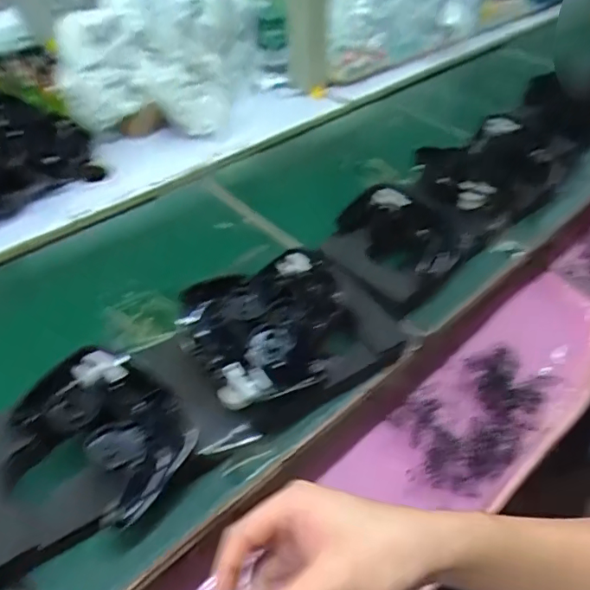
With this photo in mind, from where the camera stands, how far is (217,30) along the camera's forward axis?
3.595 ft

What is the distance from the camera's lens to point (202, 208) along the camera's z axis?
674 millimetres

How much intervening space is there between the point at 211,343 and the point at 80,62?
0.56m

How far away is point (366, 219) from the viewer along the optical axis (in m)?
0.62

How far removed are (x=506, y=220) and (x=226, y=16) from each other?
0.73 m

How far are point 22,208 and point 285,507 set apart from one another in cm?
54.7

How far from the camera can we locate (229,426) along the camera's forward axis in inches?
17.62

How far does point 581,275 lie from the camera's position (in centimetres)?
77.6

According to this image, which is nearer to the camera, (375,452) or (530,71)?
(375,452)

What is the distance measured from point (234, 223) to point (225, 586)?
44.8 centimetres

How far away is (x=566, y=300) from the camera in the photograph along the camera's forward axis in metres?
0.72

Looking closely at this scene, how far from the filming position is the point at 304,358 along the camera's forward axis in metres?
0.50

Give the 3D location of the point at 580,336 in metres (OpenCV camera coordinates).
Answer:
(0.377, 0.054, 0.692)

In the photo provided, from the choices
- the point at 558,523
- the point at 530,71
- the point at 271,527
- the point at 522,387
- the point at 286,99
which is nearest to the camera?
the point at 271,527

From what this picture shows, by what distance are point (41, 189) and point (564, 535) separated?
0.69 m

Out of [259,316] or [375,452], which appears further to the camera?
[375,452]

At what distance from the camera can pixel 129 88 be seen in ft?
2.52

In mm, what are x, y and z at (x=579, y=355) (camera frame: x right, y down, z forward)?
(368, 79, 679)

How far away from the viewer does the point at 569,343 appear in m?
0.69

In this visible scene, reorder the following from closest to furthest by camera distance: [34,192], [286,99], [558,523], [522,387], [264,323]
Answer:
[558,523] → [264,323] → [522,387] → [34,192] → [286,99]

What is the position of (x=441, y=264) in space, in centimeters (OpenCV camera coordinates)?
(17.1, -3.6, 61.4)

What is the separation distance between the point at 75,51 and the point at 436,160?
55.1 cm

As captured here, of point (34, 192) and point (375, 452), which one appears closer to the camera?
point (375, 452)
